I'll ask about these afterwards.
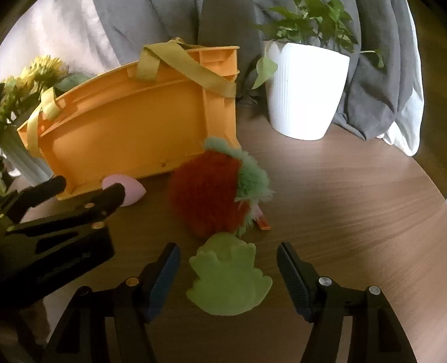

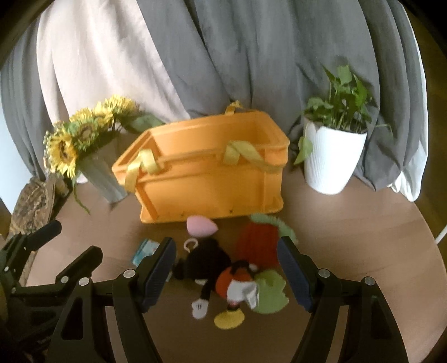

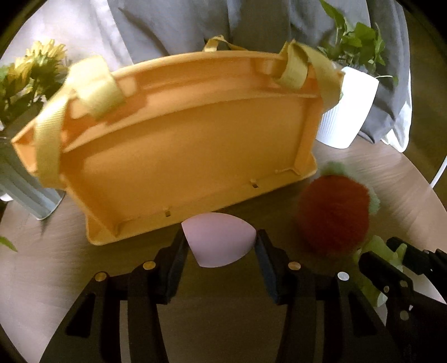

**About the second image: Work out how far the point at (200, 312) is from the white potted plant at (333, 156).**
0.323 m

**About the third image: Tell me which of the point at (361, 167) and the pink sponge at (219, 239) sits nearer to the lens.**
the pink sponge at (219, 239)

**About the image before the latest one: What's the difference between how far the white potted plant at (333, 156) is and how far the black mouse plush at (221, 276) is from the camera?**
0.092 m

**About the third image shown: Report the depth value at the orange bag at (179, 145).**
0.118 m

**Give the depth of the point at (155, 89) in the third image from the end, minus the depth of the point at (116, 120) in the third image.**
0.076 m

